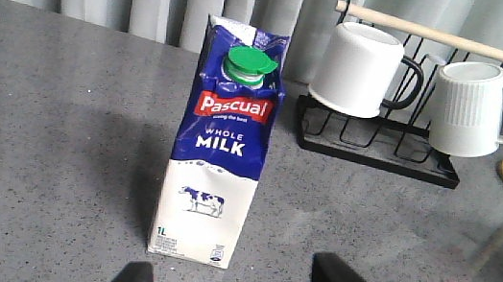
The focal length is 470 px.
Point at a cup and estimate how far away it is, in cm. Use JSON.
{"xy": [467, 96], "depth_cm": 55.6}
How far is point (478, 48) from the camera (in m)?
0.59
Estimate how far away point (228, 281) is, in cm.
41.8
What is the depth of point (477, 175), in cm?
70.2
